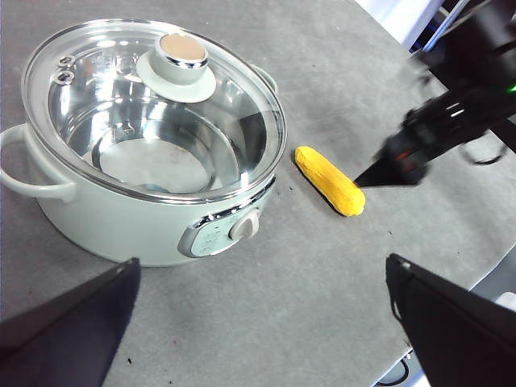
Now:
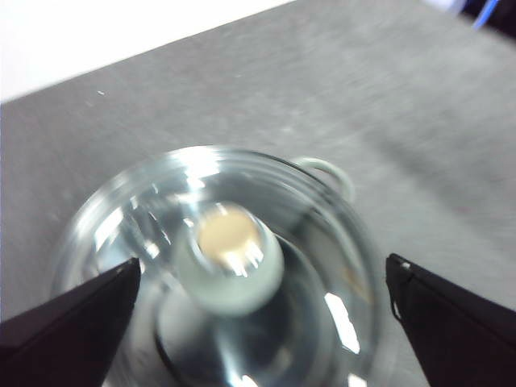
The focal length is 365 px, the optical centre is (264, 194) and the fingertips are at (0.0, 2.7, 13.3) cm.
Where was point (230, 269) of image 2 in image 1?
[176, 60]
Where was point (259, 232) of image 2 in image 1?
[204, 57]
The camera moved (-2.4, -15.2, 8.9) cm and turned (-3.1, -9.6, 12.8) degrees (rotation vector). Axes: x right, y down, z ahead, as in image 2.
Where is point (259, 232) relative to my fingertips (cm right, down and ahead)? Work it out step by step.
In image 1: (204, 57)
Lens distortion: small
With the camera's turn undone = (204, 57) rotated by (3.1, 9.6, -12.8) degrees = (234, 47)
Shift in y = 47 - 232 = -185 px
Pixels from centre = 47 - 194 = -147 px
Depth = (focal length * move down - pixels from centre * move ahead) / shift = (365 * (-15.2) - (-147) * 8.9) / (-185) = (-5548 - (-1308.3)) / (-185) = -4239.7 / (-185) = 22.9 cm
Right of the camera = (x - centre x) * depth / focal length = (259 - 264) * 22.9 / 365 = -0.3 cm
Down from the camera = (y - centre y) * depth / focal length = (232 - 194) * 22.9 / 365 = 2.4 cm
From the fingertips = (right, down, depth) - fingertips = (-0.3, 2.4, 22.9) - (0.0, 2.7, 13.3) = (-0.3, -0.3, 9.6) cm
Between the fingers? no
